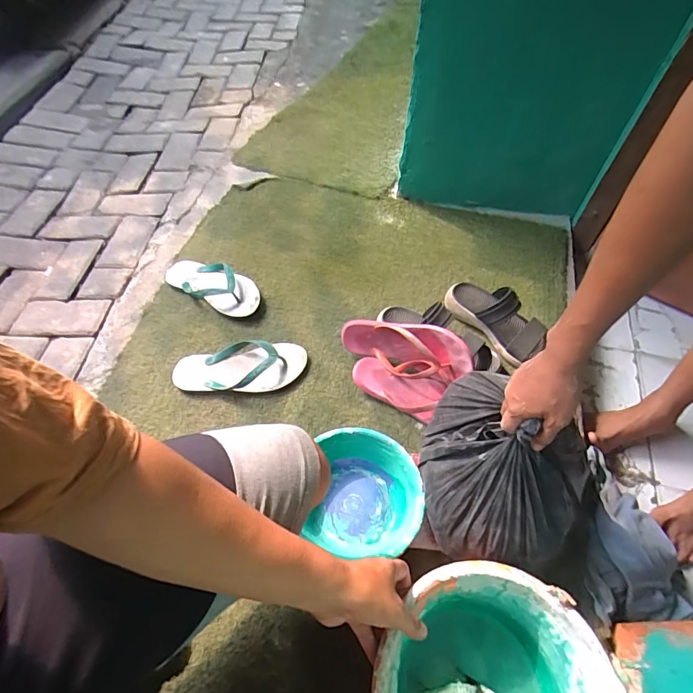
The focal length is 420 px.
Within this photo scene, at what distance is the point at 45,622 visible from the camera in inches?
12.70

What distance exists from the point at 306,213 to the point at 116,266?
0.51 metres

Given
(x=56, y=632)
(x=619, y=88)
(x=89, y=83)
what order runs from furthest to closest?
(x=89, y=83)
(x=619, y=88)
(x=56, y=632)

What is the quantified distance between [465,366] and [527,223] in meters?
0.52

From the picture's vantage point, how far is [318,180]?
3.951 ft

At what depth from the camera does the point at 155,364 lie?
33.54 inches

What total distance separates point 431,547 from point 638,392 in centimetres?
59.2

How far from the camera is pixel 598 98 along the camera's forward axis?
86.5cm

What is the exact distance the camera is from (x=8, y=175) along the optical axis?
1423 mm

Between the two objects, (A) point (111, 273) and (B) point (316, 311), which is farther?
(A) point (111, 273)

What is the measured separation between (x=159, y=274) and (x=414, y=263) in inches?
24.80

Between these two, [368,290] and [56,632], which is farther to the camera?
[368,290]

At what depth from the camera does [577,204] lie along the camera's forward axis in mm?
1031

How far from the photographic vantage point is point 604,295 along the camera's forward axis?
357 millimetres

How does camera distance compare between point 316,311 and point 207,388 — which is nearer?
point 207,388

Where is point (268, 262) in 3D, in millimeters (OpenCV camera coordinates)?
(-189, -202, 1008)

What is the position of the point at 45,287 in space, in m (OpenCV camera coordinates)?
(-0.765, -0.151, 1.059)

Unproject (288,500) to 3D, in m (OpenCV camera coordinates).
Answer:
(-0.059, 0.156, 0.421)

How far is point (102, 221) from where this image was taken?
1223mm

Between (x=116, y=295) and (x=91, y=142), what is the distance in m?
0.98

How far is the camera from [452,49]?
34.86 inches

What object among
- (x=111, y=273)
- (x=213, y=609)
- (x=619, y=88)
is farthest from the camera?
(x=111, y=273)

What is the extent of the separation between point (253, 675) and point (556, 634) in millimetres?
384
